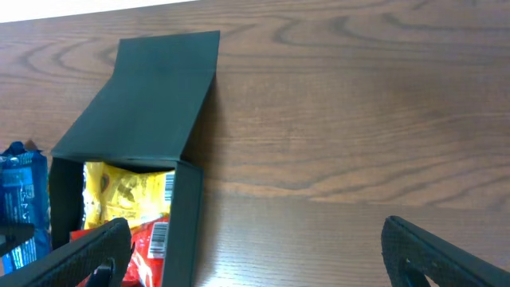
Query: Should I tell a person facing the camera to turn to their right from the blue packet at (x=24, y=163) to find the lid at (x=133, y=126)?
Result: no
Query: Would a sideways shift to the camera's right take the gripper toward or away from the blue packet at (x=24, y=163)?
Result: away from
Query: Was the camera aimed too far right to have the lid at (x=133, y=126) centred?
Result: yes
